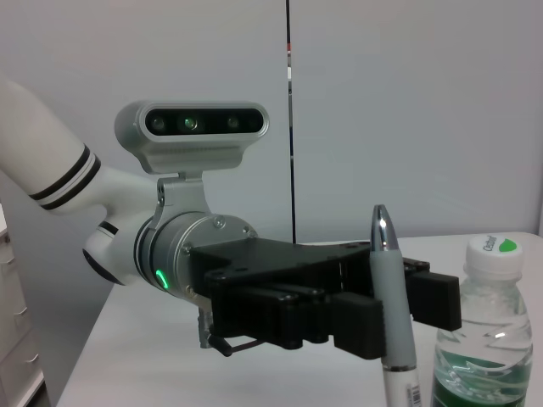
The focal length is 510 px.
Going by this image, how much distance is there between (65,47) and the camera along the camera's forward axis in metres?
0.666

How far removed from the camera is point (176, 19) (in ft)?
2.168

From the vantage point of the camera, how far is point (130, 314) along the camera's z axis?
1.896 feet

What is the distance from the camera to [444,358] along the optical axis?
331 mm

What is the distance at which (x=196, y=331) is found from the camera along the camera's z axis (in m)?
0.544

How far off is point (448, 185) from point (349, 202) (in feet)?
0.473

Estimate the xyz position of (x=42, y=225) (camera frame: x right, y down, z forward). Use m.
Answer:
(-0.331, 0.030, 0.732)

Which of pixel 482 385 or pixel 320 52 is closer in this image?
pixel 482 385

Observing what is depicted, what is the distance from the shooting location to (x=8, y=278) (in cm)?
134.4

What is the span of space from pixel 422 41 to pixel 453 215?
0.836ft

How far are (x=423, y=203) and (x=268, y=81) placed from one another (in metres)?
0.287

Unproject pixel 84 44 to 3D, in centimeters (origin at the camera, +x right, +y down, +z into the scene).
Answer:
(-24.7, -20.6, 66.5)

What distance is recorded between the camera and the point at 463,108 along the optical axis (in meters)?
0.710

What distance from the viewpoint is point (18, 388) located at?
1.418 metres

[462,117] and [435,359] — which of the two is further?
[462,117]

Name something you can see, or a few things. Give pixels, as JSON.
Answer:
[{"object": "pen", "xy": [392, 315]}]

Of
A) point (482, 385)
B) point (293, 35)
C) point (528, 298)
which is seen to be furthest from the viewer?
point (293, 35)

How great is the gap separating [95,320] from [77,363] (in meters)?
0.297
